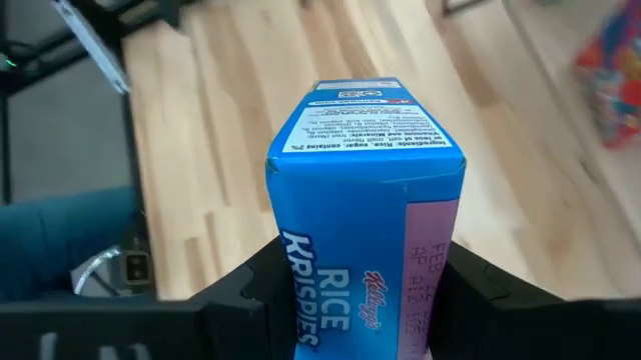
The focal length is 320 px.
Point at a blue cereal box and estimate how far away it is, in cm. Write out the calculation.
Position in the image: (366, 163)
Endpoints: (276, 218), (454, 218)
Size in the image = 454 − 276 = 178 px
True size ≈ 3.7 cm
Distance = focal length × true size ÷ size in the image = 320 × 3.7 ÷ 178 = 6.7 cm
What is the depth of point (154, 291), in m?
0.472
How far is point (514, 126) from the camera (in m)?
0.392
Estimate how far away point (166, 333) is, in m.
0.035
